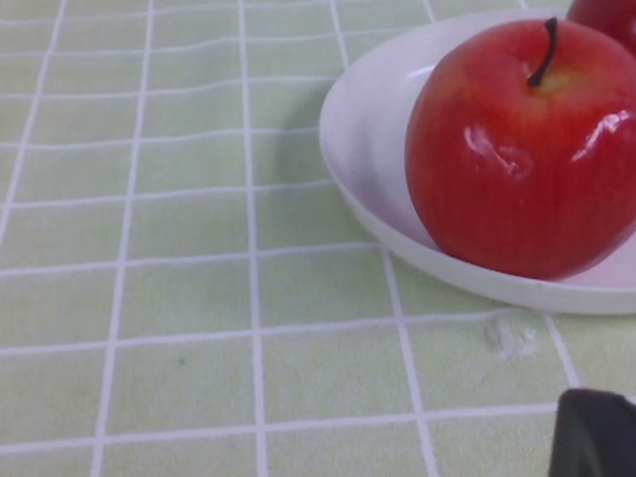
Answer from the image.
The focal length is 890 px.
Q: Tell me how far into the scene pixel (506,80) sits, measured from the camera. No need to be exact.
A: 27 centimetres
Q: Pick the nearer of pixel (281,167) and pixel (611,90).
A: pixel (611,90)
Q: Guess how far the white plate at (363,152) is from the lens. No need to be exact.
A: 37 centimetres
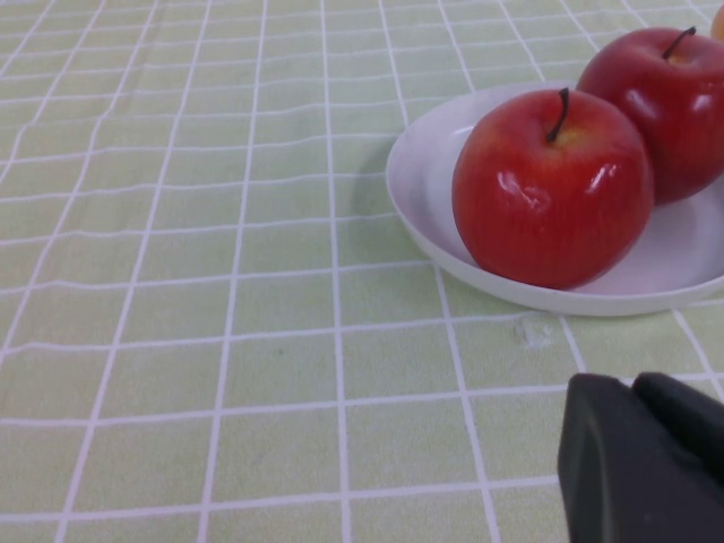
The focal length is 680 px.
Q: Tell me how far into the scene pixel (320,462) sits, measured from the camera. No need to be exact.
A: 25 centimetres
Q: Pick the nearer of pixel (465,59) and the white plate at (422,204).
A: the white plate at (422,204)
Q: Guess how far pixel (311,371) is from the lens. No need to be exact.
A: 28 centimetres
